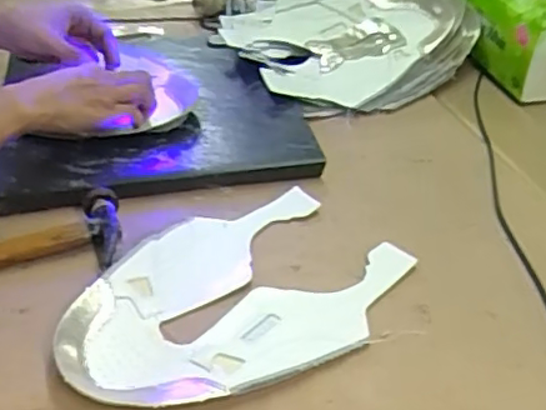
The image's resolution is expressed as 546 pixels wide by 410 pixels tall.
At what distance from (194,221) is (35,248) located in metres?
0.130

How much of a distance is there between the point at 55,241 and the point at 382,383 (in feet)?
0.902

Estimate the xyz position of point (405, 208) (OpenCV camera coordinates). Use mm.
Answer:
(115, 3, 628)

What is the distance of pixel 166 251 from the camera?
0.578 m

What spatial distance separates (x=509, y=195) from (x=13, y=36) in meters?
0.501

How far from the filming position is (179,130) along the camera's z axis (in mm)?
692

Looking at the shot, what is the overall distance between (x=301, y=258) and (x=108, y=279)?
0.153m

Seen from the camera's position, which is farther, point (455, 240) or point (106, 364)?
point (455, 240)

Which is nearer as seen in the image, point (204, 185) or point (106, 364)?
point (106, 364)

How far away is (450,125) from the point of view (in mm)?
745

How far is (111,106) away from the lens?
2.133 ft

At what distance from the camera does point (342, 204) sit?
0.642 metres

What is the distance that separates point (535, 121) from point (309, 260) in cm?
33.9

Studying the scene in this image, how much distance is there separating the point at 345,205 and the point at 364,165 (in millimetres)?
67

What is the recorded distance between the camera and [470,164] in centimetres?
68.5

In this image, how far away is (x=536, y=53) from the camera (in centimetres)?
75.5

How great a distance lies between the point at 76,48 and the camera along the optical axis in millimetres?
739

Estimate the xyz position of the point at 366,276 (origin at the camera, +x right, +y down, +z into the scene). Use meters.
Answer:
(0.073, 0.056, 0.562)

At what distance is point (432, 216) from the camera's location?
0.617 m

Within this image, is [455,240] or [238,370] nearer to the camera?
[238,370]

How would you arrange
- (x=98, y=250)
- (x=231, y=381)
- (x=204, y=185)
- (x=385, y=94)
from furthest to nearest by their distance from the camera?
(x=385, y=94), (x=204, y=185), (x=98, y=250), (x=231, y=381)

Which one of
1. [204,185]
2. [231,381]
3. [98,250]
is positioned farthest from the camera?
[204,185]

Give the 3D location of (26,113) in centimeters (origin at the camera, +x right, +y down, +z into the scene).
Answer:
(-20.3, -7.6, 58.9)
